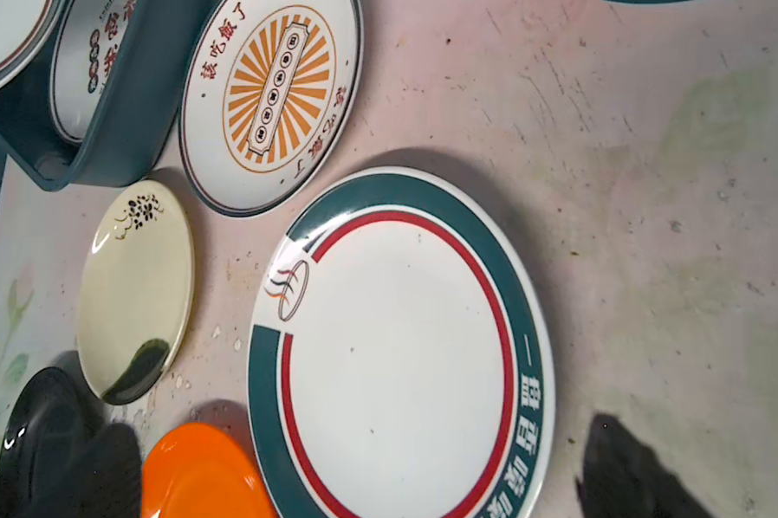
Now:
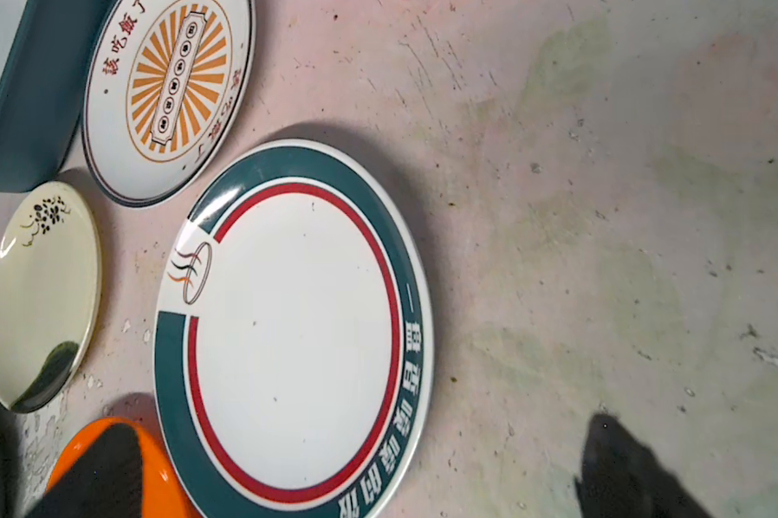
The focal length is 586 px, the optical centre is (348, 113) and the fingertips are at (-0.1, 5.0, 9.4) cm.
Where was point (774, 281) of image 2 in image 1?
out of view
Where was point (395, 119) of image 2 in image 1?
[512, 155]
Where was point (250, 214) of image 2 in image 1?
[351, 237]
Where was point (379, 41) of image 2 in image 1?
[497, 71]
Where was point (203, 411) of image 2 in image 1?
[295, 431]
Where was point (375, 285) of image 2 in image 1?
[487, 330]
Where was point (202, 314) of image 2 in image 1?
[297, 332]
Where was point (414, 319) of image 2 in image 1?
[532, 373]
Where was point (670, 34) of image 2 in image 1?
out of view
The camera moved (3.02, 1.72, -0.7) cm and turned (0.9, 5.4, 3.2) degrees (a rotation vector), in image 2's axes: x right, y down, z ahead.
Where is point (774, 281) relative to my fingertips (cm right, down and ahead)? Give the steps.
Match in image 1: out of view, so can't triangulate
Depth ≈ 19.7 cm
Right of the camera ≈ 14.3 cm
Down from the camera ≈ 5.3 cm
Offset = (right, down, depth) − fingertips = (14.3, 5.3, 19.7) − (-0.1, 5.0, 9.4) = (14.4, 0.3, 10.3) cm
If I closed now, would that point be between the fingertips? no
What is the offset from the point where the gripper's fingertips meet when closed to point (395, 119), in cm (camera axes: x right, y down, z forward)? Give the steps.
Match in image 1: (512, 155)
Lens distortion: small
Without the rotation = (512, 155) rotated by (-0.9, -5.4, -3.2) degrees = (456, 156)
Shift in x = 456 − 395 = 61 px
Pixels from centre = 456 − 348 = 108 px
Depth = (focal length × move right − pixels from centre × move ahead) / shift = (586 × 3.02 − 108 × (-0.7)) / 61 = (1769.72 − (-75.6)) / 61 = 1845.32 / 61 = 30.3 cm
Right of the camera = (x − centre x) × depth / focal length = (395 − 348) × 30.3 / 586 = 2.4 cm
Down from the camera = (y − centre y) × depth / focal length = (119 − 113) × 30.3 / 586 = 0.3 cm
Offset = (right, down, depth) − fingertips = (2.4, 0.3, 30.3) − (-0.1, 5.0, 9.4) = (2.5, -4.7, 20.9) cm
If I closed now, would that point be between the fingertips? no
